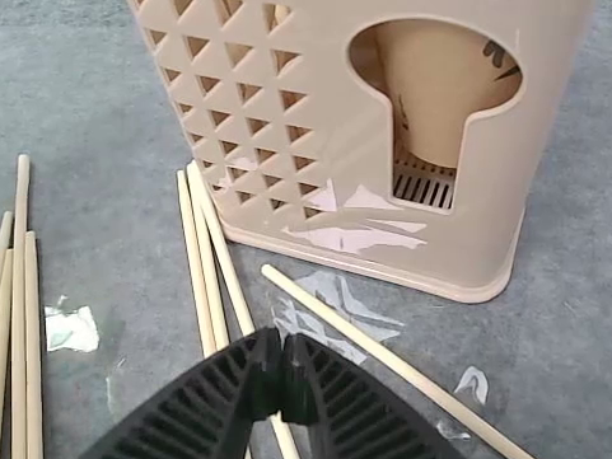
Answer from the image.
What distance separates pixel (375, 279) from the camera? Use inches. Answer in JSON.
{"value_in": 10}
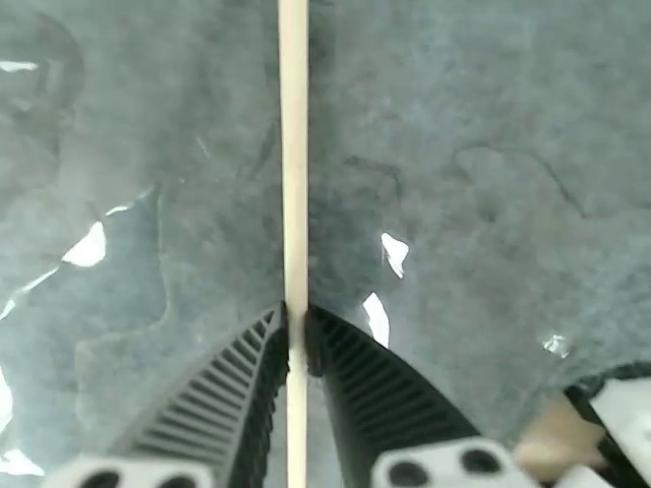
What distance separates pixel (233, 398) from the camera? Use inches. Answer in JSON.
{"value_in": 4}
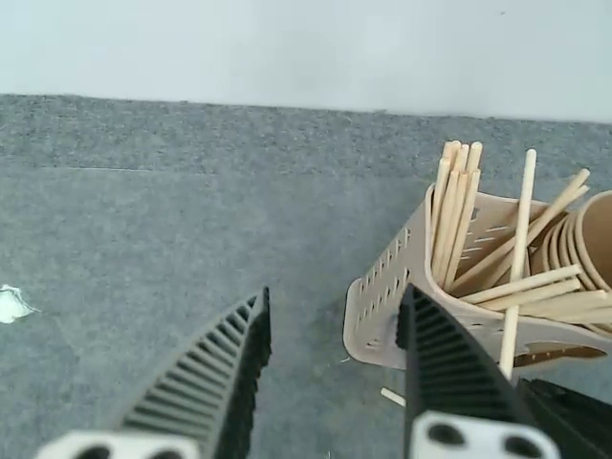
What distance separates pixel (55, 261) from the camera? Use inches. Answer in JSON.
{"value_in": 14}
